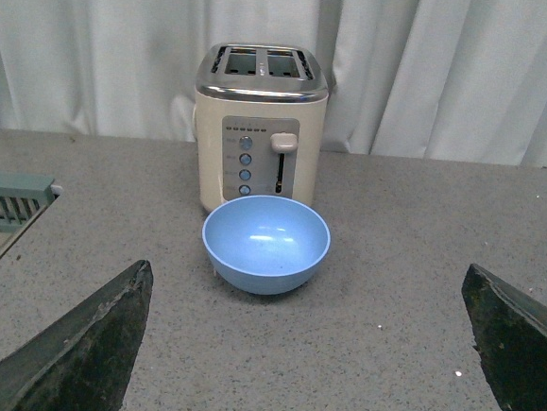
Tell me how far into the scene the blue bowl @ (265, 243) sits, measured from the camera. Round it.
Somewhere near 0.46 m.
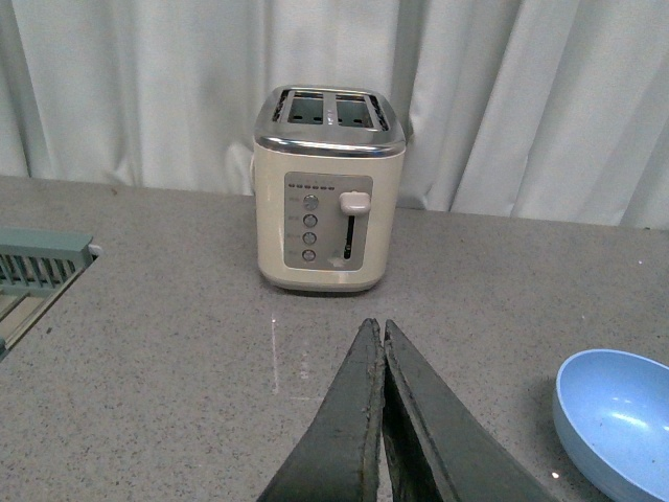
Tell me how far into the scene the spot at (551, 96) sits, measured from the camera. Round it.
Somewhere near 0.59 m.
